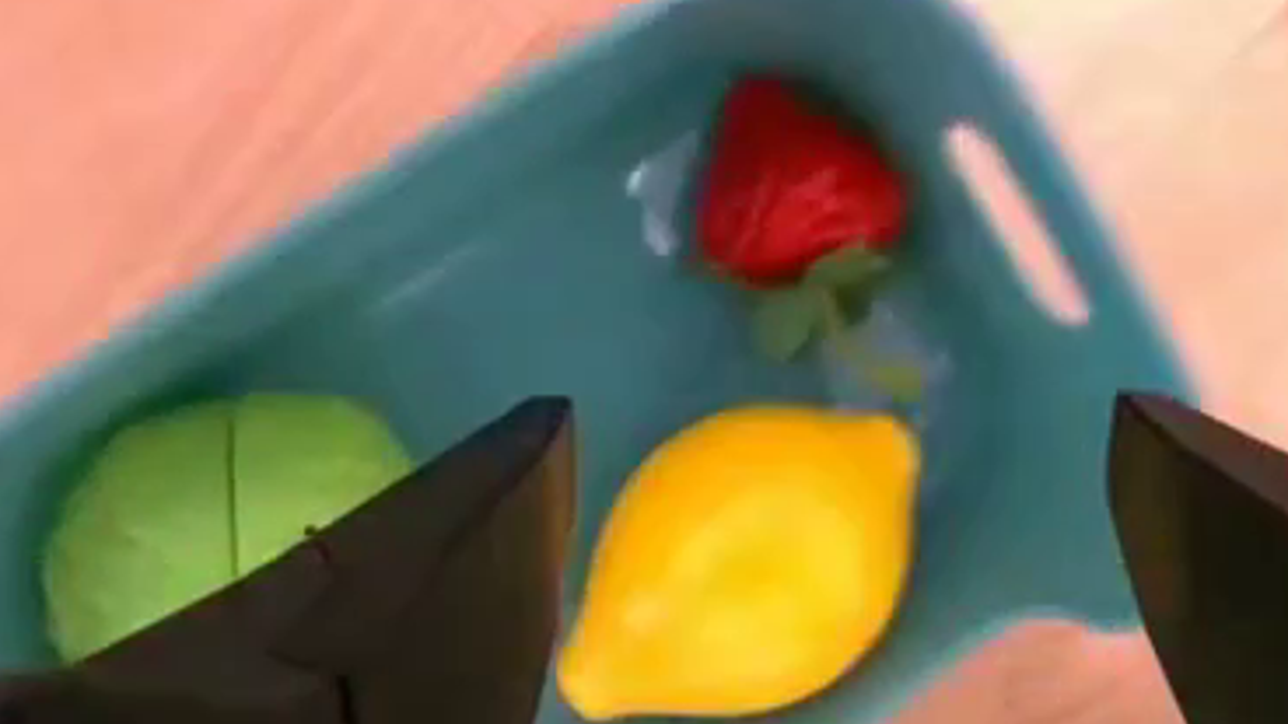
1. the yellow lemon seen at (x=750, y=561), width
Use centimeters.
4.6 cm or so.
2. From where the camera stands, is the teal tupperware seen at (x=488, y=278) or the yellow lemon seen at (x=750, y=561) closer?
Closer: the yellow lemon
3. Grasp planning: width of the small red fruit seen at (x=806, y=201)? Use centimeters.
Somewhere near 3.1 cm.
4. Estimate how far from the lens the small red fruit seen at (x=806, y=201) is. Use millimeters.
167 mm.
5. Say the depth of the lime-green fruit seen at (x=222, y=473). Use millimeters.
Roughly 149 mm from the viewpoint.
